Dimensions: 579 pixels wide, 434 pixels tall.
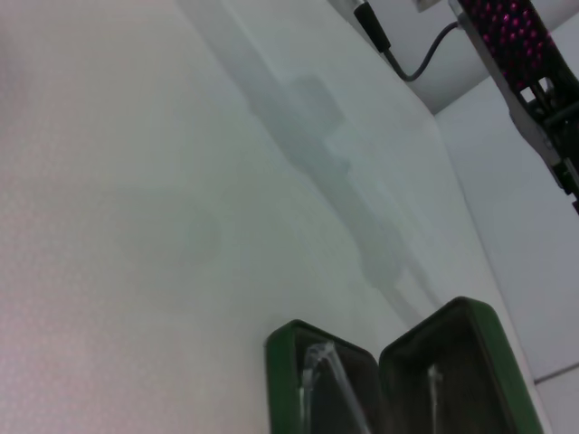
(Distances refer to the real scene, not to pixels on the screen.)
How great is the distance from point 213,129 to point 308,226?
78mm

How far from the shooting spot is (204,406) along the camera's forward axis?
0.205m

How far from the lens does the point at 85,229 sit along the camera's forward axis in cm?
20.5

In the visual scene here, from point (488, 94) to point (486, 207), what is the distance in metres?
0.148

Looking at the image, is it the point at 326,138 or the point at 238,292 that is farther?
the point at 326,138

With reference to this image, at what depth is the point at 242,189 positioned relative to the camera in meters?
0.293

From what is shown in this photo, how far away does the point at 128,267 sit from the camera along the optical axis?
0.210 metres

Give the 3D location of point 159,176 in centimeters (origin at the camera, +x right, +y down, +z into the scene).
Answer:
(-6.2, -1.9, 25.0)

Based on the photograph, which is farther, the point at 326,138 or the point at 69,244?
the point at 326,138

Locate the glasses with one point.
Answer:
(325, 371)

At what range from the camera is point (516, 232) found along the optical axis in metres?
0.549

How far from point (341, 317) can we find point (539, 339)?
0.278m

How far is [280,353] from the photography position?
237mm

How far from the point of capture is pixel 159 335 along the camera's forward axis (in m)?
0.205

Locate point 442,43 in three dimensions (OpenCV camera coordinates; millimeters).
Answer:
(172, -205, 646)

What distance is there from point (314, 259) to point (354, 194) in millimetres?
96

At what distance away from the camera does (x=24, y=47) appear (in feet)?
0.756
